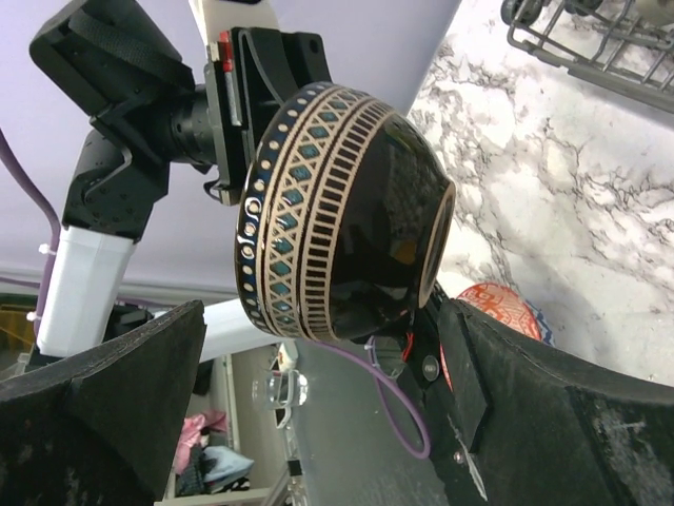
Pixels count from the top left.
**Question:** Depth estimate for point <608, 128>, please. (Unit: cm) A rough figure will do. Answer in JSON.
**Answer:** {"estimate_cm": 34}

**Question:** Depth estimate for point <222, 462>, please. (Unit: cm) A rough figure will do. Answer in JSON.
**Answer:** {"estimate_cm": 189}

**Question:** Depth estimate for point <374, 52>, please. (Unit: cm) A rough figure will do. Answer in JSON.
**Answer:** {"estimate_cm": 61}

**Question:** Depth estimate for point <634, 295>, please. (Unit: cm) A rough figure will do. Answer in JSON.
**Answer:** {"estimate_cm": 31}

